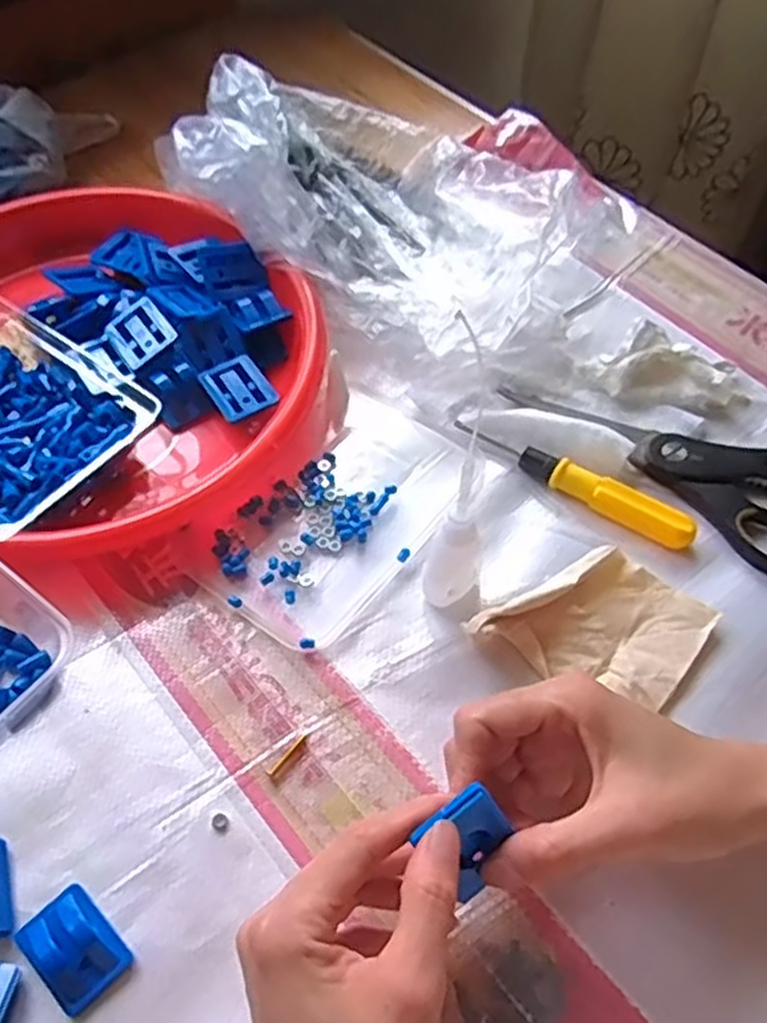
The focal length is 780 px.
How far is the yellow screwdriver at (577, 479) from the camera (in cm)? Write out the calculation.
Opposite edges: (458, 423), (694, 542)
Real size parallel to the image plane ≈ 14.9 cm
Apparent size = √((694 − 458)² + (542 − 423)²) = 264 px
Distance from the camera = focal length × real size ÷ apparent size = 780 × 14.9 ÷ 264 = 44.0 cm
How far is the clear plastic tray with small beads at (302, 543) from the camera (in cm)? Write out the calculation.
Opposite edges: (428, 429), (249, 621)
Real size parallel to the image plane ≈ 14.6 cm
Apparent size = √((428 − 249)² + (621 − 429)²) = 262 px
Distance from the camera = focal length × real size ÷ apparent size = 780 × 14.6 ÷ 262 = 43.5 cm
